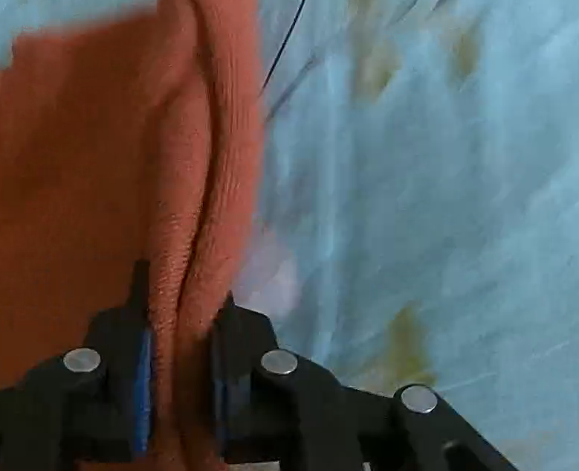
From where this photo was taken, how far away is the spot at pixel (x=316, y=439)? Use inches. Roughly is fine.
3 in

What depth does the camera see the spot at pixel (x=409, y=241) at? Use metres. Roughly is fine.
0.12 m

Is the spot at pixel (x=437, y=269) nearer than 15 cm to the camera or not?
yes

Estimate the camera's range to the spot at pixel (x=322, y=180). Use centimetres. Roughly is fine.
13 cm

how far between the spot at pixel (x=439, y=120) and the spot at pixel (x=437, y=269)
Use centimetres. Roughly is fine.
4 cm

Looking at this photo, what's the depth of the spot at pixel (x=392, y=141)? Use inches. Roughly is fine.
5 in

